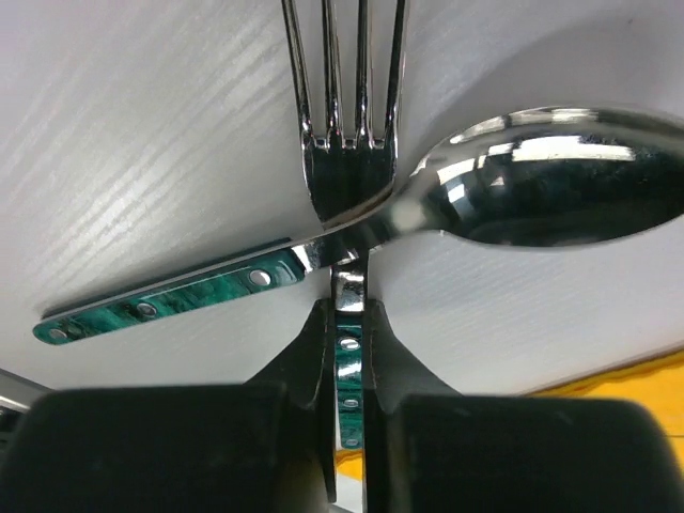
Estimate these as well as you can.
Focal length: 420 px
> For the log: distance between the spoon near 566,176 and the table near 161,128 (m)?
Approximately 0.10 m.
> The table near 161,128 — depth (m)?
It's roughly 0.10 m from the lens.
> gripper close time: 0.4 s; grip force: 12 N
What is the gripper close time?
The gripper close time is 0.4 s.
> the depth at pixel 656,335 (m)?
Around 0.15 m.
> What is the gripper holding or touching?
The gripper's jaws are around the green handle of the fork.
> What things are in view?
A fork, a spoon, a dark gripper, a pale surface and something yellow at the edge are in view.
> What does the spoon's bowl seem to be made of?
Shiny metal
> How far away from the viewer does the spoon near 566,176 sit (m)?
Close to 0.09 m.
